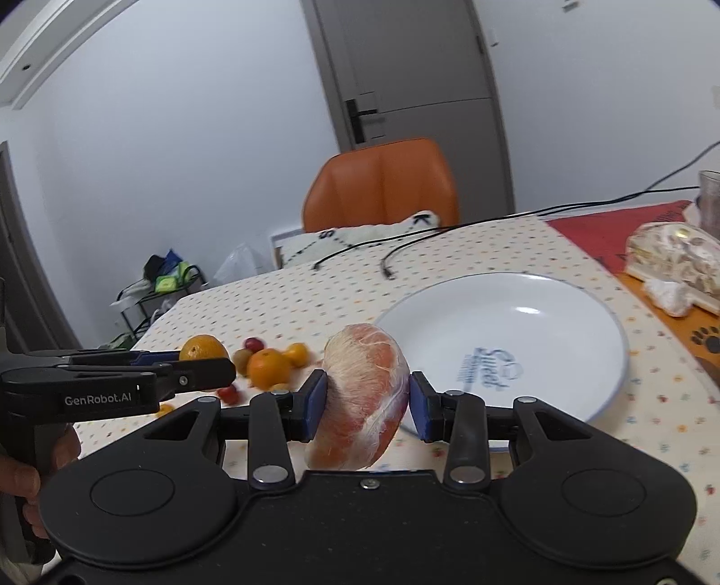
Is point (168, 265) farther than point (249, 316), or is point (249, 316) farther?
point (168, 265)

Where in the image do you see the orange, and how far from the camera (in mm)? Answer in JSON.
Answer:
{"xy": [203, 348], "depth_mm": 195}

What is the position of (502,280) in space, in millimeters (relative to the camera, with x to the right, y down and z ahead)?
(129, -16, 313)

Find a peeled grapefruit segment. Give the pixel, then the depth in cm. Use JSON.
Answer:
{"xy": [365, 392], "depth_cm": 12.9}

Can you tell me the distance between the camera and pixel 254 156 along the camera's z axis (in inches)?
63.60

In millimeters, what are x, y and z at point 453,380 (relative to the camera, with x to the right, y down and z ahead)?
(66, 66, 255)

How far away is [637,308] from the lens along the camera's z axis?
0.256 meters

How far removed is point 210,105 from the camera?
4.794 ft

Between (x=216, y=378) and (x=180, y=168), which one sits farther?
(x=180, y=168)

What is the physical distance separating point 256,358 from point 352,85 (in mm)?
1617

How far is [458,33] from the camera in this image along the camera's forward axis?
131.3cm

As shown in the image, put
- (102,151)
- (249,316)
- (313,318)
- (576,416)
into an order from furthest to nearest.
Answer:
(102,151) → (249,316) → (313,318) → (576,416)

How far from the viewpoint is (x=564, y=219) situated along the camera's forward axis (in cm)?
51.9

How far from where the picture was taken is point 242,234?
71.16 inches

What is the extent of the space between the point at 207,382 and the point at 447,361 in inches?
7.44

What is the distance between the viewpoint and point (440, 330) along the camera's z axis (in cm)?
30.7

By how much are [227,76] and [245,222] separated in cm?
85.6

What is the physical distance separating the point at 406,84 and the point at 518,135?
0.618 metres

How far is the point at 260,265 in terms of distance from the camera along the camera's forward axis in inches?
66.81
